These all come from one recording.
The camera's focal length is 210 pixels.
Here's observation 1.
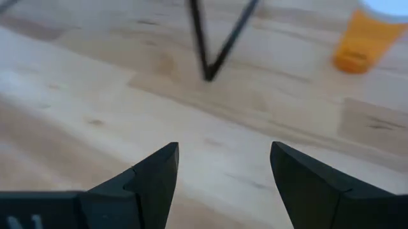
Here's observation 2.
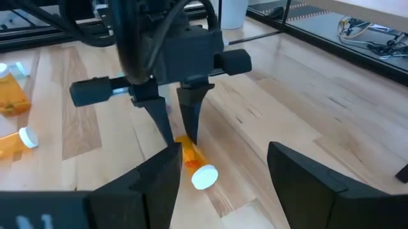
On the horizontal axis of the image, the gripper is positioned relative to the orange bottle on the right.
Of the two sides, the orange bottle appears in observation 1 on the right.
